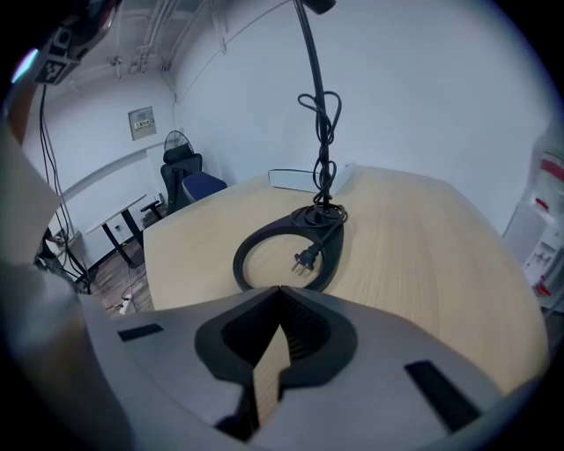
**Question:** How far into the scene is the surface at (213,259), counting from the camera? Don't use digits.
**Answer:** Twenty-one centimetres

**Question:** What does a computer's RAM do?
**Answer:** It temporarily holds the data and programs the computer is using so they can be reached quickly.

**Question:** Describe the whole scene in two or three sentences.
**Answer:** A grey gripper is in front of a light wooden table, on which a black ring-shaped base with an upright pole stands, with a cord and plug hanging from it. A white box sits behind it against a pale wall. Further back on the left are dark chairs, a small table and some hanging cables.

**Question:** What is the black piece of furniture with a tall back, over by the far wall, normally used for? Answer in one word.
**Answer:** Sitting

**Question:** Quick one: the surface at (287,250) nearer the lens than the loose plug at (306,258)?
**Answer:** Nope

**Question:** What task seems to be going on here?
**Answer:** The gripper seems to be approaching the power cord and plug on the table, perhaps to pick up the plug.

